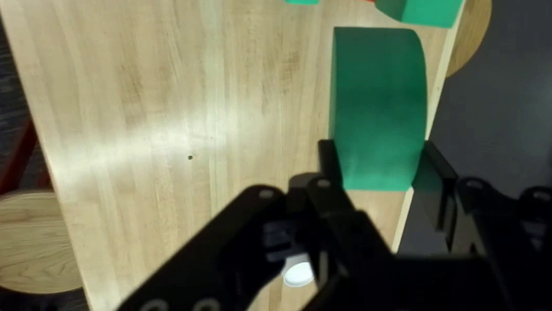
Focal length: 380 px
open gripper how much for the green block located at [378, 107]? [cm] 4.1
How much distance separates the camera from the green block located at [378, 107]? [cm] 16.1
What would a ruler say the green block located at [378, 107] is, lengthwise? [cm] 7.7
